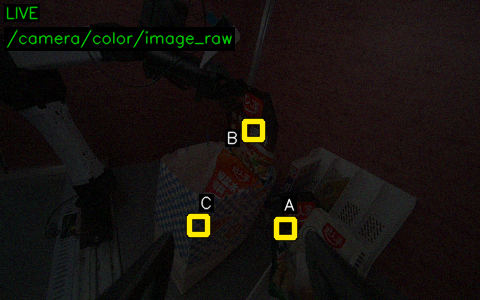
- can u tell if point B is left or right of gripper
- That's right.
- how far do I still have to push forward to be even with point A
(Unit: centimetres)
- About 25.0 centimetres.
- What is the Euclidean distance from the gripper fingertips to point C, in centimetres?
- approx 25.8 centimetres
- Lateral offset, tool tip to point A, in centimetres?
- 12.7 centimetres right, more or less.
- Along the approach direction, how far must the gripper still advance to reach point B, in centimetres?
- 33.0 centimetres forward.
